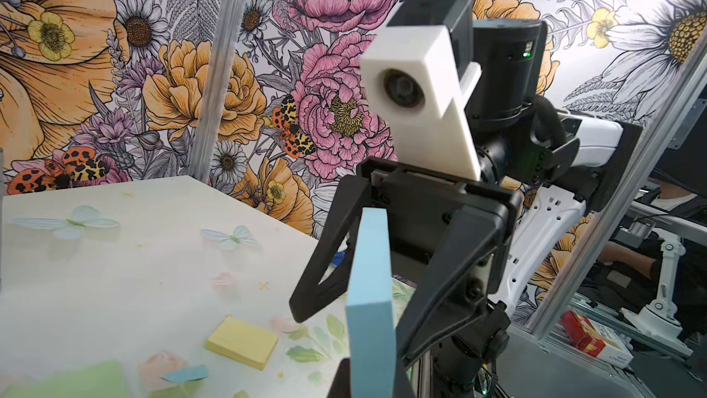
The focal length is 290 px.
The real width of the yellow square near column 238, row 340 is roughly 49 millimetres.
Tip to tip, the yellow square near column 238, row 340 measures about 79 millimetres.
